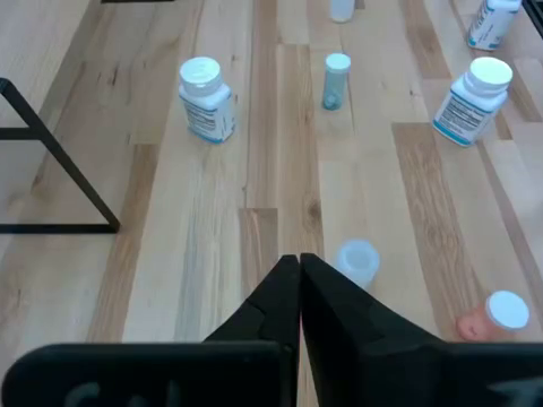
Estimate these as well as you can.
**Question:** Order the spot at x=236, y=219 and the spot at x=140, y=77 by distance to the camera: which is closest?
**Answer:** The spot at x=236, y=219

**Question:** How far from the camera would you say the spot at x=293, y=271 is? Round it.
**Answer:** Roughly 9 cm

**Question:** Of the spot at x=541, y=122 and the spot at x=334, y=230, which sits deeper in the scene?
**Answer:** The spot at x=541, y=122

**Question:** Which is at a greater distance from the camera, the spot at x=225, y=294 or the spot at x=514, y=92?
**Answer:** The spot at x=514, y=92

